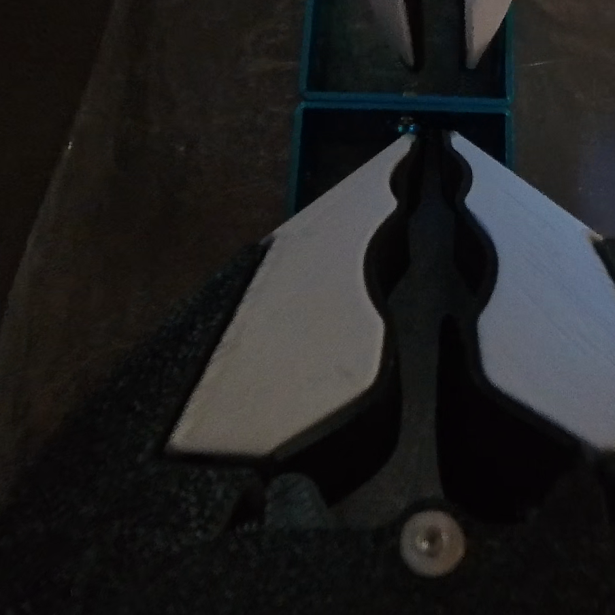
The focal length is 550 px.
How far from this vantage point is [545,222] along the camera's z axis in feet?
0.30

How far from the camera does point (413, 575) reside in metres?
0.06

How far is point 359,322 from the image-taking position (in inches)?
3.24

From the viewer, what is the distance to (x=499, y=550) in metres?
0.05

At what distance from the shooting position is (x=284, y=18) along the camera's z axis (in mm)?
165

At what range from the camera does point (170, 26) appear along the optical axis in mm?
173

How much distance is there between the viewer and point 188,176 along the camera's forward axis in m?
0.17

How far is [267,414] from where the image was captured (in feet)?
0.24
